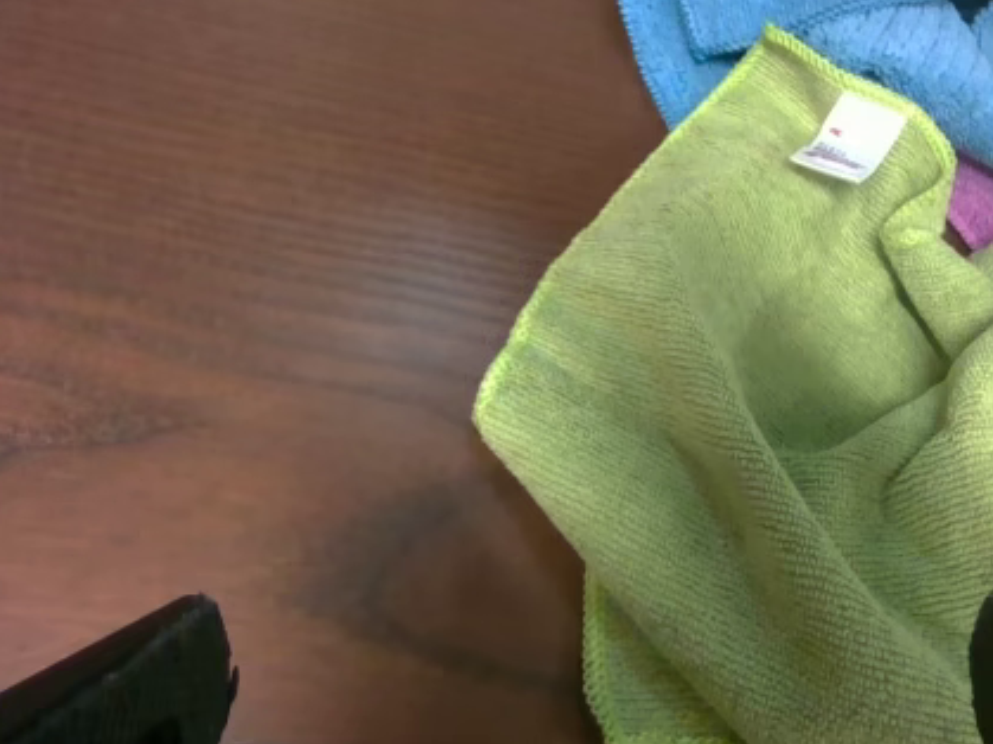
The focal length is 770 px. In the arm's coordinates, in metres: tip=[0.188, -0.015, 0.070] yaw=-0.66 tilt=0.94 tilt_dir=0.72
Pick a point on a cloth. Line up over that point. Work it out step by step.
Cloth: pixel (835, 425)
Going straight down, the gripper lands at: (489, 708)
Gap right in the picture ≈ 0.090 m
Gap up in the picture ≈ 0.073 m
Picture right, in the arm's axes = (cos(yaw), sin(yaw)) = (cos(-0.66), sin(-0.66)) = (0.790, -0.613)
Picture up, in the arm's axes = (-sin(yaw), cos(yaw)) = (0.613, 0.790)
Move = gap right × picture right + gap up × picture up = 0.090 × (0.790, -0.613) + 0.073 × (0.613, 0.790) = (0.116, 0.003) m
New position = tip + move = (0.188, -0.015) + (0.116, 0.003) = (0.304, -0.012) m
Length of the move = √(0.116² + 0.003²) = 0.116 m
Lined up before moving (within 0.02 m)? 0.116 ≥ 0.02, so no
